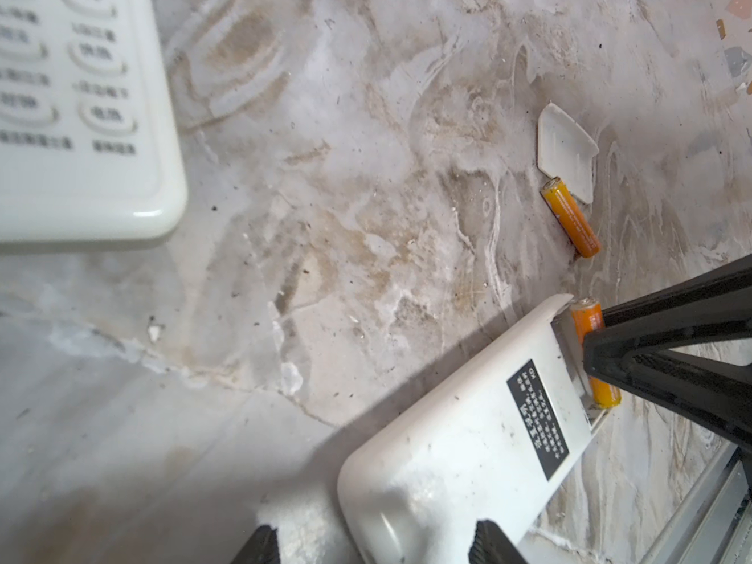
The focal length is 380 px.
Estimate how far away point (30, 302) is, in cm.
8.1
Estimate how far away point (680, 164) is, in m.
0.32
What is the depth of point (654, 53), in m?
0.33
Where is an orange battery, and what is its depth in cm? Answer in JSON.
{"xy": [562, 204], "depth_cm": 19.4}
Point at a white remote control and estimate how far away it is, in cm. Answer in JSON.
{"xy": [8, 133], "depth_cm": 6.6}
